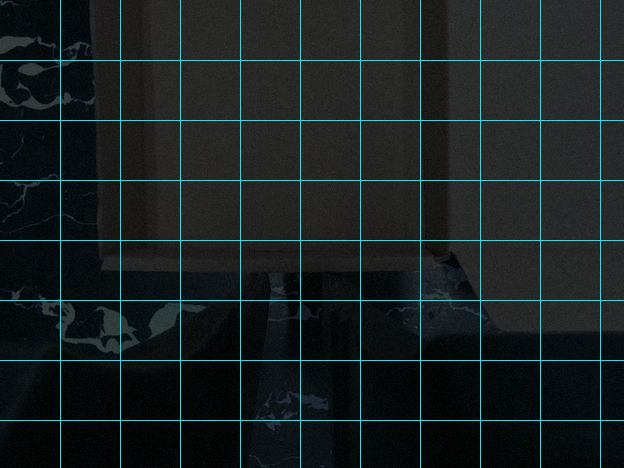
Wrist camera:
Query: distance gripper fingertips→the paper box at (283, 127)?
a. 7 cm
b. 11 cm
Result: a
